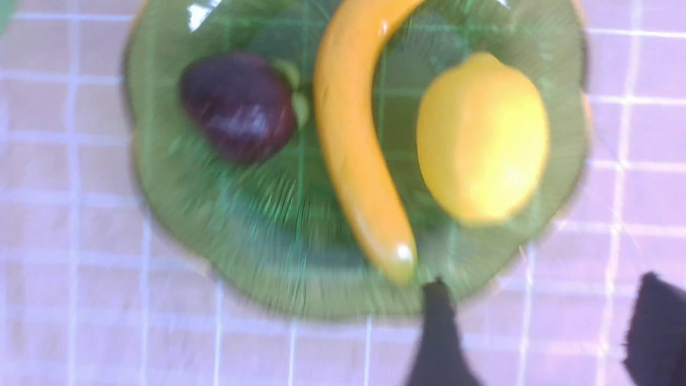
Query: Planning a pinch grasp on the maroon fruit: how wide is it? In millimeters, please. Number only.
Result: 51
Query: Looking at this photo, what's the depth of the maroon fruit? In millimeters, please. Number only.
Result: 252
